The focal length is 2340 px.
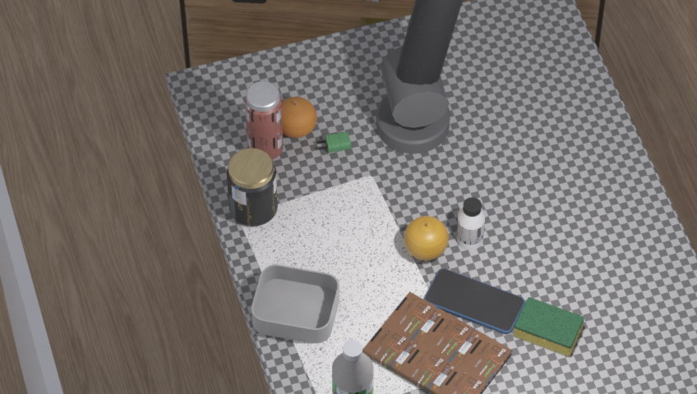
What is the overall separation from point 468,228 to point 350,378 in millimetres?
396

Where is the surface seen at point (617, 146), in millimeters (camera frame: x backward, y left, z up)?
(-3970, -457, 86)

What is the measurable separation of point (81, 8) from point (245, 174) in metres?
1.55

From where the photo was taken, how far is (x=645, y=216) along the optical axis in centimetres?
388.6

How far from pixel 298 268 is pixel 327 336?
12.3 centimetres

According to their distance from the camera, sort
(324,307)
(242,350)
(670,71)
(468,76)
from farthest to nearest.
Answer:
(670,71), (242,350), (468,76), (324,307)

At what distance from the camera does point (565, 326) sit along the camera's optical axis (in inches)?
146.59

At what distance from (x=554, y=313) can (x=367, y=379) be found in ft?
1.21

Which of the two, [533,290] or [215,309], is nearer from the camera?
[533,290]

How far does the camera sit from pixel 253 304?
3738mm

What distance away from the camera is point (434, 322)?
3.75 meters

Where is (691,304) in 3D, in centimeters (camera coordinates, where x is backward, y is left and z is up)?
(-378.4, -55.6, -17.4)

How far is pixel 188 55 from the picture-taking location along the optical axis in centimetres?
501.3

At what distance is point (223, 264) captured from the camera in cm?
482.7

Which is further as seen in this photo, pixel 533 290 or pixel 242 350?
pixel 242 350

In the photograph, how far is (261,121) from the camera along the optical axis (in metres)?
3.86

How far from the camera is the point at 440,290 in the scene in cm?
379.0

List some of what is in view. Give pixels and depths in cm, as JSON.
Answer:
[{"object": "jar", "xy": [251, 187], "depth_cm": 378.5}, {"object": "book", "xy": [436, 350], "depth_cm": 372.0}]
